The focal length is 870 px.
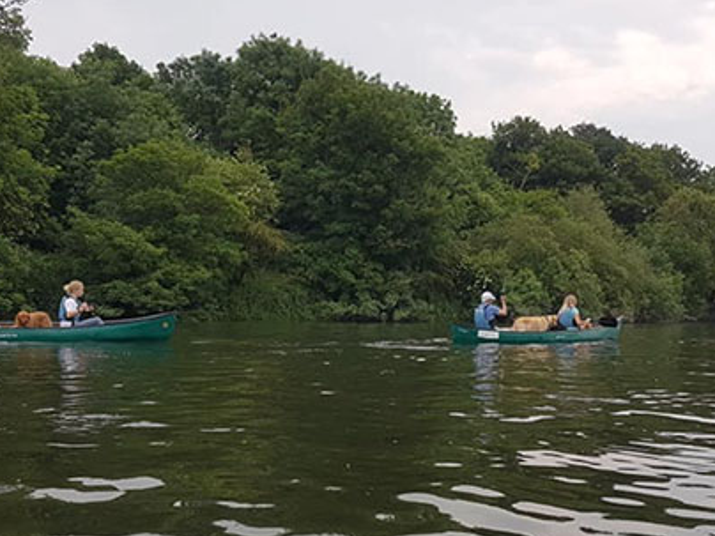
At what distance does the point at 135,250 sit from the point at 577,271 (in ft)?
72.9

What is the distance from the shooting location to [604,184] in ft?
216

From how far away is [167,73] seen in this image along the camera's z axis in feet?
192

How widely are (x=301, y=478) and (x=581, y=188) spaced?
60.1 metres

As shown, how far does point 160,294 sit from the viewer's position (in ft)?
112

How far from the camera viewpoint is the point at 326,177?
45.6 m

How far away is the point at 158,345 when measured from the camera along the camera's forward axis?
19947mm

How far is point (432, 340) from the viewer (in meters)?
24.7

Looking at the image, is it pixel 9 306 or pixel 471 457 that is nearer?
pixel 471 457

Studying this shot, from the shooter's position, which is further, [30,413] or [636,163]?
[636,163]

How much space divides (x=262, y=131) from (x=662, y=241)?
25.3 m

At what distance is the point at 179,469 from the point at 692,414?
652 centimetres

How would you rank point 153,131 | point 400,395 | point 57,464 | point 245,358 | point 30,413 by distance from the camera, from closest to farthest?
point 57,464
point 30,413
point 400,395
point 245,358
point 153,131

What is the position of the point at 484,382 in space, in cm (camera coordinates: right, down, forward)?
(193, 176, 1344)

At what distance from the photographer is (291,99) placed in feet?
167

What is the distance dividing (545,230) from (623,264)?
477 cm

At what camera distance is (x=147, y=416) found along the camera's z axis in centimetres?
922

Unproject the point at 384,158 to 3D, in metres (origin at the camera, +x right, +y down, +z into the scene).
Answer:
(1.44, -5.78, 45.93)

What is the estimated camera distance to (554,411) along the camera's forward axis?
34.1ft

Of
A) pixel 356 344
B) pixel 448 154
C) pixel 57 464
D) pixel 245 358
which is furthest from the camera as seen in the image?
pixel 448 154

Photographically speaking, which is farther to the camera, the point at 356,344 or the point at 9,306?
the point at 9,306

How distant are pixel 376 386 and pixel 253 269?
3016 cm

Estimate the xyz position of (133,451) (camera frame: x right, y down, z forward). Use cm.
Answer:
(-185, 152, 718)
